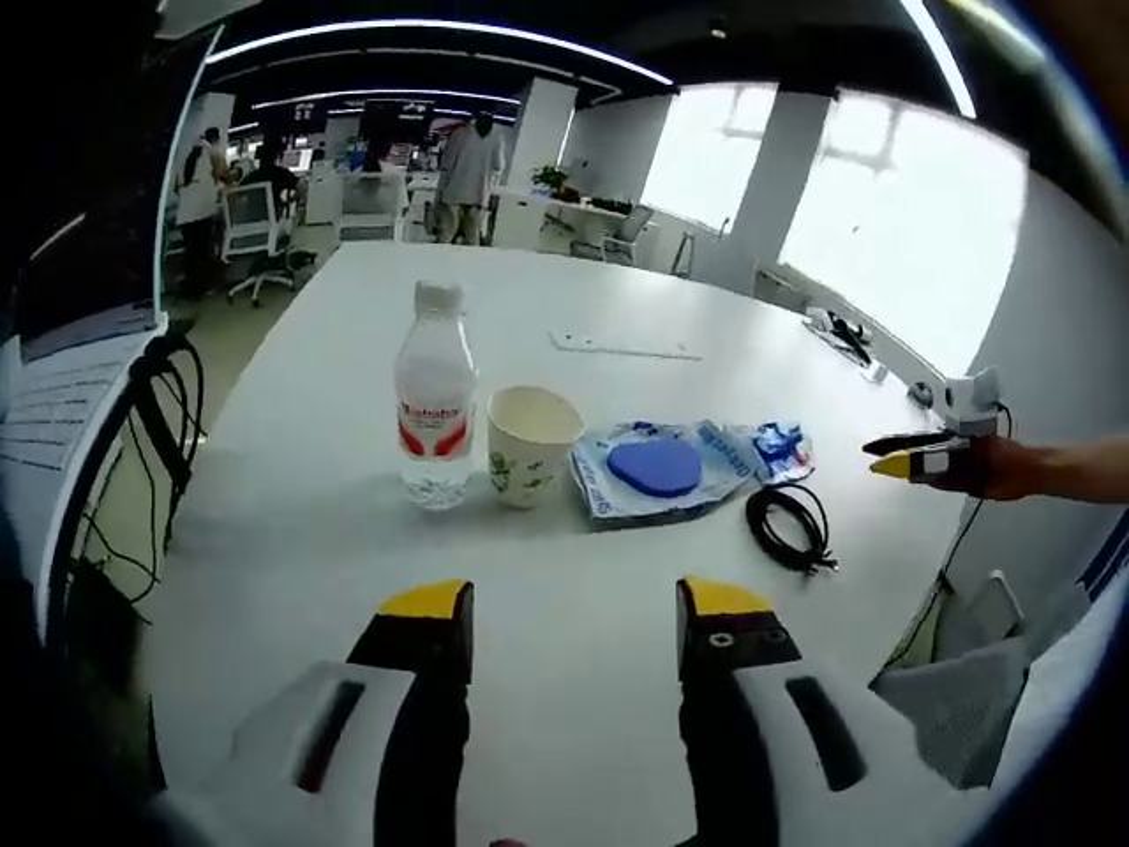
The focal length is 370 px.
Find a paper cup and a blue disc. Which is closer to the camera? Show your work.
Paper cup: pixel (535, 424), depth: about 29.2 cm
Blue disc: pixel (664, 466), depth: about 36.9 cm
Comparison: 29.2 < 36.9
Closer to the camera: paper cup
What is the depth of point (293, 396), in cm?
32.6
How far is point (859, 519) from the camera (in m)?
0.394
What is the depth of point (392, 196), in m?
1.776
